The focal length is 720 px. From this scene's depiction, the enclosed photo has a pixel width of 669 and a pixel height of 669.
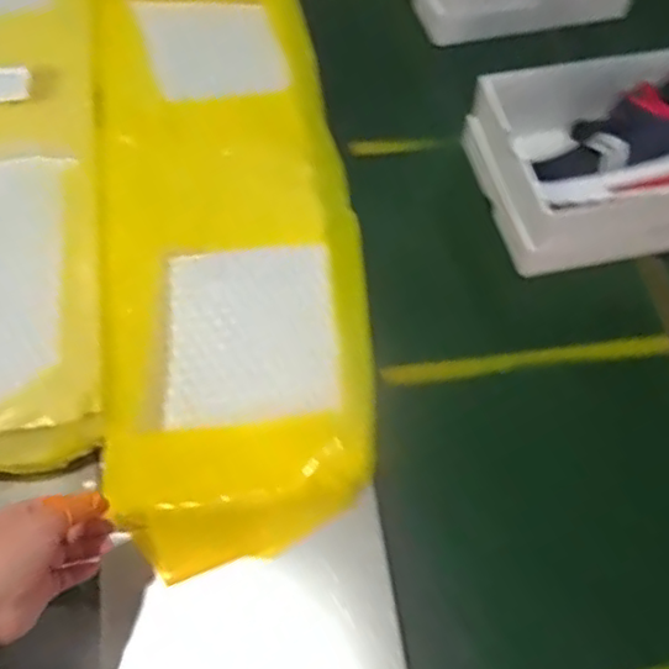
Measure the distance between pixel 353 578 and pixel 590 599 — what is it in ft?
0.940

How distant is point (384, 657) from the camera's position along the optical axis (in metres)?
0.678

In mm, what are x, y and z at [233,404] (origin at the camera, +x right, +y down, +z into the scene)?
(-103, 73, 744)

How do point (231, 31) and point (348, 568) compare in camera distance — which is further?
point (231, 31)

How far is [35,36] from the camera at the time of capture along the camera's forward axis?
3.267 feet

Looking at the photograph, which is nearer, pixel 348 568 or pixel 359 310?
pixel 348 568

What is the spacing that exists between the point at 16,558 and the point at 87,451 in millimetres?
248

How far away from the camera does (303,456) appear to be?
67.1 cm

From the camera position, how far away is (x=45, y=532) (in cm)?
50.6

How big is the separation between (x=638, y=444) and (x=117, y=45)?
848 mm

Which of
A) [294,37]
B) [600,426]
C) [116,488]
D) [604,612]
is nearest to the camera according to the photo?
[116,488]

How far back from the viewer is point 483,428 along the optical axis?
2.864 ft

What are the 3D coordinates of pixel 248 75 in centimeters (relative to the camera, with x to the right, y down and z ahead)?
(-11.8, -35.8, 104.8)

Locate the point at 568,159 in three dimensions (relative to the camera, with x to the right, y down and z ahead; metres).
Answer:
(0.286, -0.211, 0.887)

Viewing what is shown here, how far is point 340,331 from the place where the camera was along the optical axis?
0.781 m

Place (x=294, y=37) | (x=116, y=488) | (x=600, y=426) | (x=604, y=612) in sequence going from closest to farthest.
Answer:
(x=116, y=488), (x=604, y=612), (x=600, y=426), (x=294, y=37)

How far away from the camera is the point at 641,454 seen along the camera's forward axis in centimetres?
82.4

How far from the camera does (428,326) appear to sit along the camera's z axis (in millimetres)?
924

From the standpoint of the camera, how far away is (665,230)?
88.8cm

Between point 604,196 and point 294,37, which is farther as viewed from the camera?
point 294,37

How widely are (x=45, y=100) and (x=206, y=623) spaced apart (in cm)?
66.9

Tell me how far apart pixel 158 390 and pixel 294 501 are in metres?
0.190

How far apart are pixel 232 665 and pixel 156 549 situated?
13.7cm
